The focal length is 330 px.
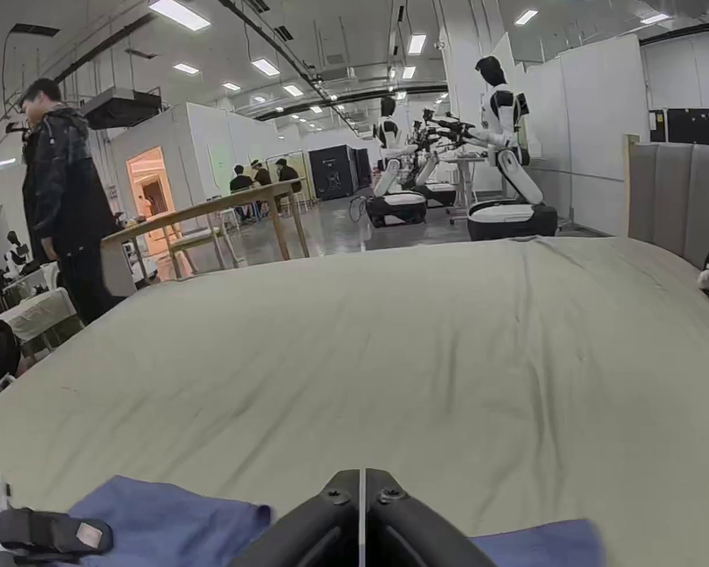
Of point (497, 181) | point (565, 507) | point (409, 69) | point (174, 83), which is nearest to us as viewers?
point (565, 507)

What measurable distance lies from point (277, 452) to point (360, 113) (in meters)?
8.284

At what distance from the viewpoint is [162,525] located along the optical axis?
233 millimetres

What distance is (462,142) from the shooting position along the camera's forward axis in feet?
8.297

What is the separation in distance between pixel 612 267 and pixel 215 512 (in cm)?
96.4

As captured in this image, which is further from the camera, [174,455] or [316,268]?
[316,268]

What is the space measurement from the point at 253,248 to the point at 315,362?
411.5 centimetres

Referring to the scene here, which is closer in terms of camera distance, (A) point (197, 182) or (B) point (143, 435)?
(B) point (143, 435)

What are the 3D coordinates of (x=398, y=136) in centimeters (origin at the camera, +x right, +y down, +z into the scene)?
(48.9, -170.0, 358.2)

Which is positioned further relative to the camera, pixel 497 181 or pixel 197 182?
pixel 197 182

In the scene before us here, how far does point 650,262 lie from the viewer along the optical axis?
2.227 ft

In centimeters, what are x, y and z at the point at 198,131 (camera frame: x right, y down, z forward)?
(-334.6, -340.2, 633.3)

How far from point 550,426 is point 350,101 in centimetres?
836.9

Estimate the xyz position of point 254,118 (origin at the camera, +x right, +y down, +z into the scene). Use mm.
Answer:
(-2430, -4128, 7429)

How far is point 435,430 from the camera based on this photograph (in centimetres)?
32.7

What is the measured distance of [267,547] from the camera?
0.198 ft

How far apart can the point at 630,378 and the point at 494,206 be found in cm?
232.5

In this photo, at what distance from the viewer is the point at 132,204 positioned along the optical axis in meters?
6.596

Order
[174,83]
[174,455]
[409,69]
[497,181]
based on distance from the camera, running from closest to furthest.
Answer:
[174,455], [497,181], [174,83], [409,69]

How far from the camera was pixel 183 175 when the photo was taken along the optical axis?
643.0cm

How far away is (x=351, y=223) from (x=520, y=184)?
2715mm

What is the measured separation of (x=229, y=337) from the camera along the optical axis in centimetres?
64.7

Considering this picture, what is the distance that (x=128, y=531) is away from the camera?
0.220m
